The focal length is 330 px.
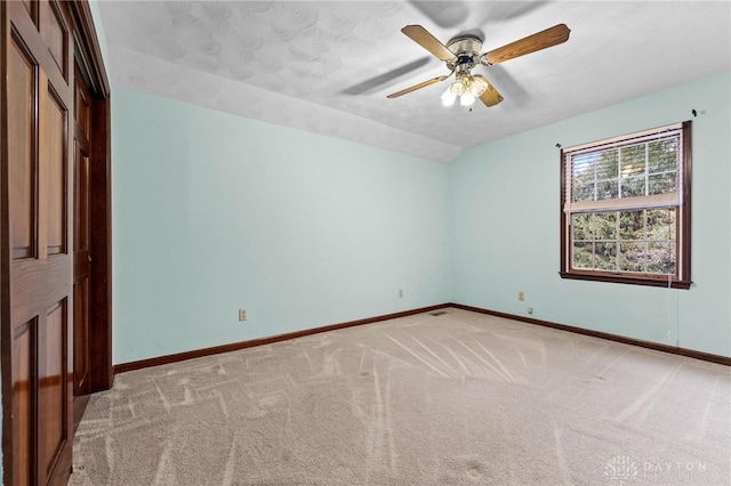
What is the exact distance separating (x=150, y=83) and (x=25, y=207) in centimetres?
235

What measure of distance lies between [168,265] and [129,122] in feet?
4.08

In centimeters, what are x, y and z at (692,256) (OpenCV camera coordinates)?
(307, 12, 311)

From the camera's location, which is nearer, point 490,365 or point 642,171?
point 490,365

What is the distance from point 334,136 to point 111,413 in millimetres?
3312

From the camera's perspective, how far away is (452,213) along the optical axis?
17.8 feet

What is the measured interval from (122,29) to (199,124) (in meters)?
0.93

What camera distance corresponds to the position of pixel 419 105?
356cm

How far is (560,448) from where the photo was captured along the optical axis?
1.76 meters

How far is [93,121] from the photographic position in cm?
238

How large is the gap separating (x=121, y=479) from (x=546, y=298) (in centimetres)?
435

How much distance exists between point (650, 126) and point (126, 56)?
4.76 m

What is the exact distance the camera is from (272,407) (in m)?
2.19

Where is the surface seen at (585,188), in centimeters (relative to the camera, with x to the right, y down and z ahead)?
(259, -64, 391)

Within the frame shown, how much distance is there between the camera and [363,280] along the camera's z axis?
4363mm

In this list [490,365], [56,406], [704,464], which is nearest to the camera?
[56,406]

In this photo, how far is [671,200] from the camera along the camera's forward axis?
128 inches

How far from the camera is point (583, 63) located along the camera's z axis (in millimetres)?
2709

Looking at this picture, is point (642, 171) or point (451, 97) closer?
point (451, 97)

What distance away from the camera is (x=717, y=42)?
2.46 meters

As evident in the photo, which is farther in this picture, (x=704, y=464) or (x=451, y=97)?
(x=451, y=97)

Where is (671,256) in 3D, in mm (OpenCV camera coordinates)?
(3048, 131, 3307)

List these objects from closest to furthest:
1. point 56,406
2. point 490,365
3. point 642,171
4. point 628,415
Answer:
1. point 56,406
2. point 628,415
3. point 490,365
4. point 642,171
